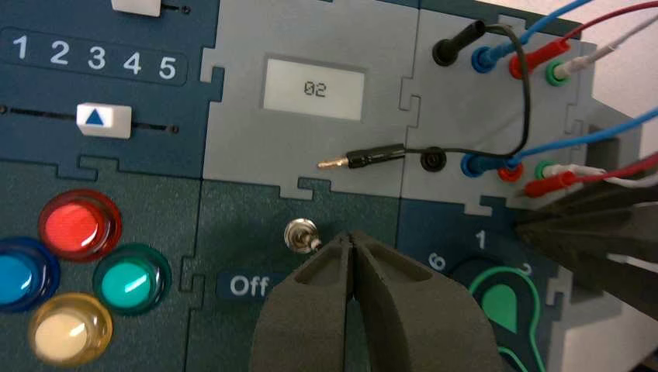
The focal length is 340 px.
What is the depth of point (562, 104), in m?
0.20
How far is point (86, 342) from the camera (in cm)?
15.0
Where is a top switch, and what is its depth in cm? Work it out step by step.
Location: (301, 235)
Edges: (295, 218), (306, 252)
Apparent size = √((306 − 295)² + (252 − 218)²) = 36 px
Physical size ≈ 1.9 cm
Depth = focal length × physical size / apparent size = 340 × 1.9 / 36 = 17.9 cm
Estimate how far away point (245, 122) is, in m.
0.17
